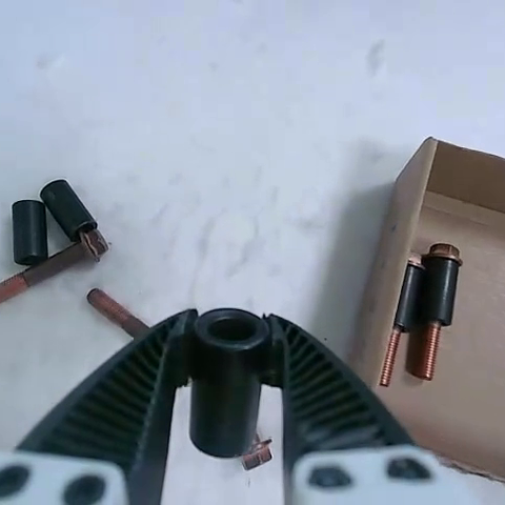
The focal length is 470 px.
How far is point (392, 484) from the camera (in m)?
0.072
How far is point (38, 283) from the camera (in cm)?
26.7
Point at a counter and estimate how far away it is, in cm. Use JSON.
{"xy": [214, 106], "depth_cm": 30.3}
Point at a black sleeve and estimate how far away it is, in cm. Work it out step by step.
Location: (227, 405)
Edge pixels: (214, 455), (237, 310)
Span in pixels = sqrt((237 - 214)^2 + (455 - 310)^2) = 147 px
Actual span ≈ 4.1 cm
Distance = focal length * actual span / span in pixels = 470 * 4.1 / 147 = 13.1 cm
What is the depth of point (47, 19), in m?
0.319
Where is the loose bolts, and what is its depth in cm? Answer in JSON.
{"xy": [36, 277], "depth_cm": 26.1}
